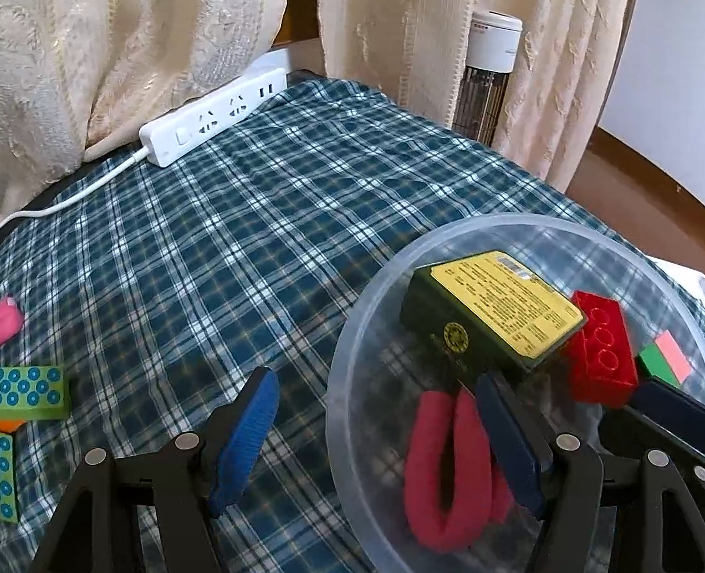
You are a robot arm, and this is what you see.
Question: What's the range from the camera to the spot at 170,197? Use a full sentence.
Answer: From the lens, the spot at 170,197 is about 25.7cm away.

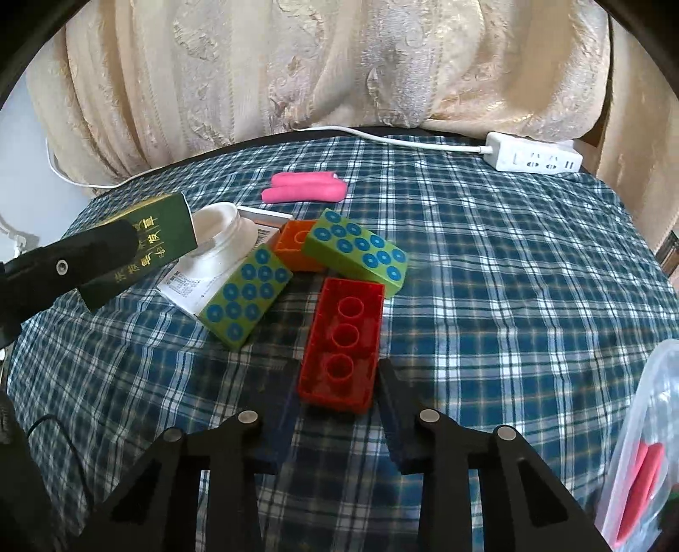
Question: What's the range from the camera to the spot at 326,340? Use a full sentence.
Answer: From the lens, the spot at 326,340 is about 12.0cm away.

